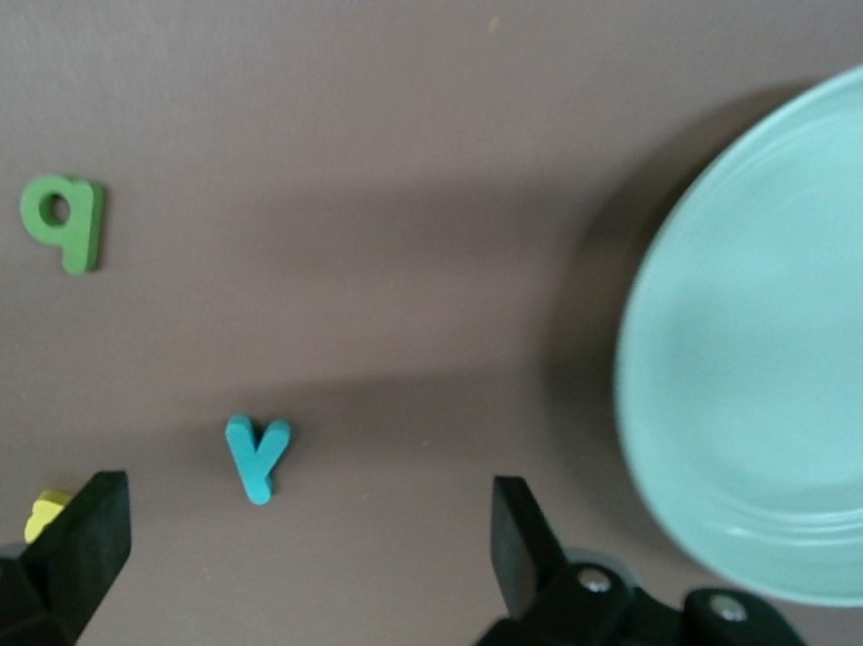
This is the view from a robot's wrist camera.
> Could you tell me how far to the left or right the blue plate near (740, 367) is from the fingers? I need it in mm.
right: 155 mm
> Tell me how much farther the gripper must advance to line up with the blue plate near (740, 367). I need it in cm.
approximately 6.5 cm
